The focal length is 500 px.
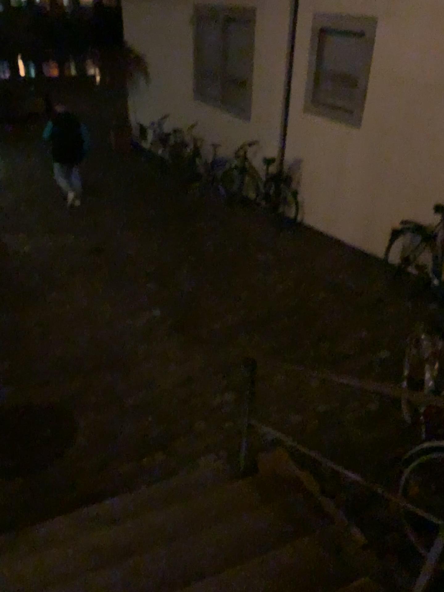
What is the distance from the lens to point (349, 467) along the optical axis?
321 cm

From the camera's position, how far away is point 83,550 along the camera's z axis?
7.89ft

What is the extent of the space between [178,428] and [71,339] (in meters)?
1.51

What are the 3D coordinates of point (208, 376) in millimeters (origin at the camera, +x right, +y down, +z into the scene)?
(-105, 710, 4039)

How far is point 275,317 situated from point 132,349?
1.42 metres

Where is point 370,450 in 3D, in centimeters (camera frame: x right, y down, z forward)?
(99, 108, 331)

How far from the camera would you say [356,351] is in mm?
4270

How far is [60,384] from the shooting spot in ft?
13.0

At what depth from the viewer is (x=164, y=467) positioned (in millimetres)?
3178

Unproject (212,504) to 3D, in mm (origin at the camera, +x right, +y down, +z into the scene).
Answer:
(-44, 1139, 2637)

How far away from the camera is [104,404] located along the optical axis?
375cm

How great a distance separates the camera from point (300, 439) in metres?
3.44

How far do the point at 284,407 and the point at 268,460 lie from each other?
0.80 metres

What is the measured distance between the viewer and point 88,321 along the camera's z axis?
188 inches

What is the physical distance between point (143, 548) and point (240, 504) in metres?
0.55

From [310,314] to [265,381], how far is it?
44.9 inches

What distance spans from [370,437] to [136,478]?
1581 millimetres

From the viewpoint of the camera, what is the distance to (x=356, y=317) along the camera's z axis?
4793mm
